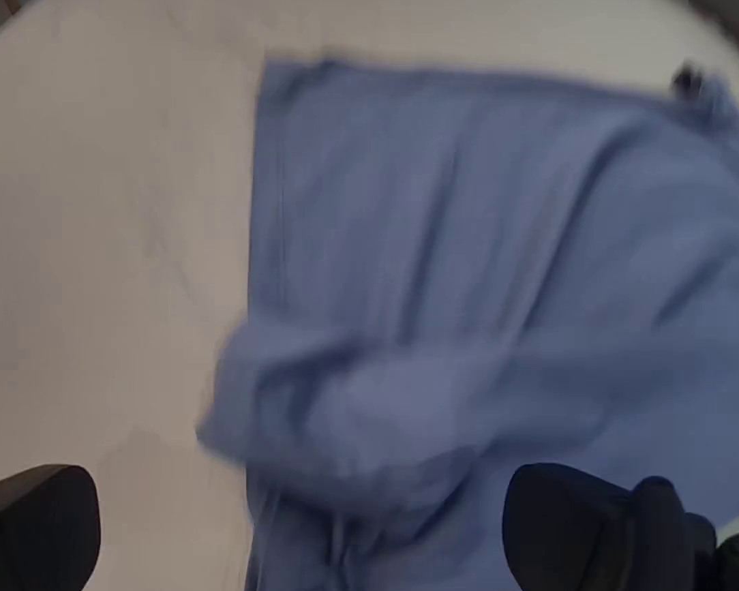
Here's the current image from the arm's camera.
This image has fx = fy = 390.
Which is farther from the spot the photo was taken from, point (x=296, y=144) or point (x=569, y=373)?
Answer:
Point (x=296, y=144).
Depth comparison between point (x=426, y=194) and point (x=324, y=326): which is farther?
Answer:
Point (x=426, y=194).
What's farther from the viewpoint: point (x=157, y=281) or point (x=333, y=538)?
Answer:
Point (x=157, y=281).
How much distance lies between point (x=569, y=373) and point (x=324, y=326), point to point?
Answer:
12.7 centimeters.
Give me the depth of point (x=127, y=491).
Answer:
13.8 centimeters.
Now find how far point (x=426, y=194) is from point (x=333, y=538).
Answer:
18.7 centimeters.
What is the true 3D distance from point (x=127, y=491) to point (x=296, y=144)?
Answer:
22.3 centimeters.
